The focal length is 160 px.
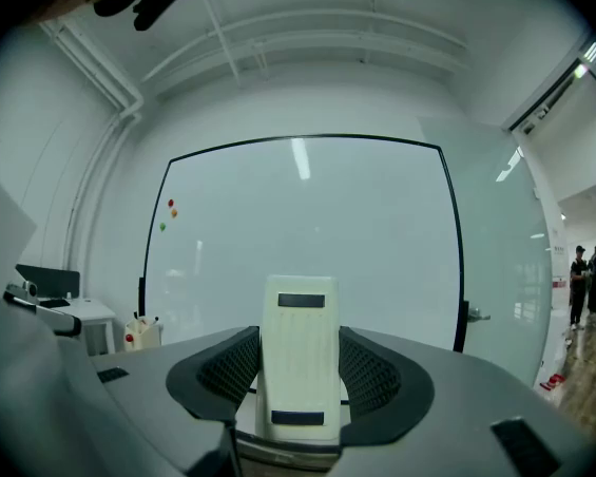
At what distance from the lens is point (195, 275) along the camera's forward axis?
0.48m

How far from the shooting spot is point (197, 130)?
1.03 metres

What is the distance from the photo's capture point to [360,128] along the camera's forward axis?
2.589ft

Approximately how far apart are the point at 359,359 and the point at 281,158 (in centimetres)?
58.2

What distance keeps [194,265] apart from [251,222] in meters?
0.25

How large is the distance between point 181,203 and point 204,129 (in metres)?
0.88

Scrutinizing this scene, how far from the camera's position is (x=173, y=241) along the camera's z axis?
20.78 inches

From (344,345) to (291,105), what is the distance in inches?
51.07

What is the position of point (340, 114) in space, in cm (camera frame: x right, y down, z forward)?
(25.6, -77.8, 84.2)

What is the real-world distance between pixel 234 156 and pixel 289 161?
228 mm

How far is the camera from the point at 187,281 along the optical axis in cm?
48.0

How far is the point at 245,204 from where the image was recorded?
50.7 cm

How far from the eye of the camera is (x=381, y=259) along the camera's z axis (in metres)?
0.41

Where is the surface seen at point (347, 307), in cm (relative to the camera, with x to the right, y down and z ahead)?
(13.2, 18.4, 39.0)

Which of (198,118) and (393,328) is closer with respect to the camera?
(393,328)

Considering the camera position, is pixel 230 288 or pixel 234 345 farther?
pixel 230 288

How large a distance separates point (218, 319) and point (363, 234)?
50.6 centimetres

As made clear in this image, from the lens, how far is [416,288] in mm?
370

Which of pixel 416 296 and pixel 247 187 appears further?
pixel 247 187

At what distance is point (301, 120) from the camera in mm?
862

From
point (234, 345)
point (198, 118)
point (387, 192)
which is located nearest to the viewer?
point (234, 345)

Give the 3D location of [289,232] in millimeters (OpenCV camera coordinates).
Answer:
(-25, -17, 462)

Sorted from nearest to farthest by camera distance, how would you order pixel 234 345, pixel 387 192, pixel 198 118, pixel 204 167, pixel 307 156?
pixel 234 345
pixel 387 192
pixel 307 156
pixel 204 167
pixel 198 118
